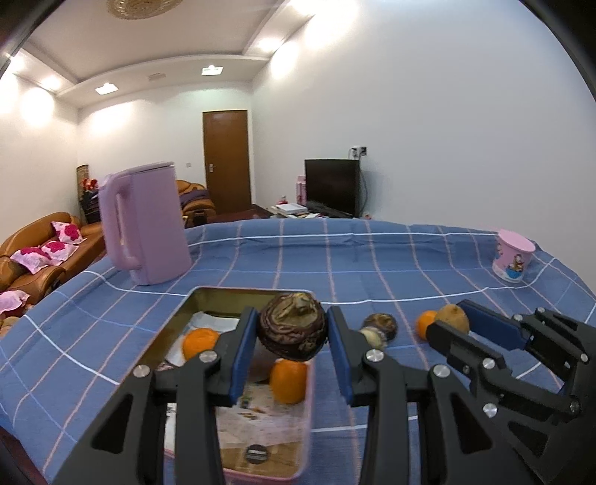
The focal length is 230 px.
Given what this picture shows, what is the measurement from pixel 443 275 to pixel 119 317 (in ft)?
1.807

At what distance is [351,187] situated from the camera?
5.294 feet

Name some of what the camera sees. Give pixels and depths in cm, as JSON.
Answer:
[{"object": "dark wrinkled fruit", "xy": [292, 327], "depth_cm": 10.6}, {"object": "tin", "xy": [178, 317], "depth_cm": 22.6}]

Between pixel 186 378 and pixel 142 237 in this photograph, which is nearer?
pixel 186 378

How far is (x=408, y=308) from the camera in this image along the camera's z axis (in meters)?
0.281

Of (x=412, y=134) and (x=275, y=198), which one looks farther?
(x=275, y=198)

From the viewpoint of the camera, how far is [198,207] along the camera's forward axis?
3057 millimetres

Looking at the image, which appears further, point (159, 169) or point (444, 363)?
point (159, 169)

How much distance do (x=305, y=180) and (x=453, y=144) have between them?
1.493 meters

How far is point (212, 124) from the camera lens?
355.5cm

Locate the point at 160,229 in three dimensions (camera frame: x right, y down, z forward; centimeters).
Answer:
(-23.2, -4.5, 35.5)

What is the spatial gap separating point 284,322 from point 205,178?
14.163 ft

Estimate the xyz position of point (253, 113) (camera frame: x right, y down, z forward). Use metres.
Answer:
(-0.711, -2.665, 3.650)

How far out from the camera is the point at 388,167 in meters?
1.402

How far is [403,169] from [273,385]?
150.6 centimetres

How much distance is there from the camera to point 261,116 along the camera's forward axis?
3.356 meters

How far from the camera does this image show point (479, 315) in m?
0.104

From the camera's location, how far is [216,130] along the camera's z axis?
11.933 feet
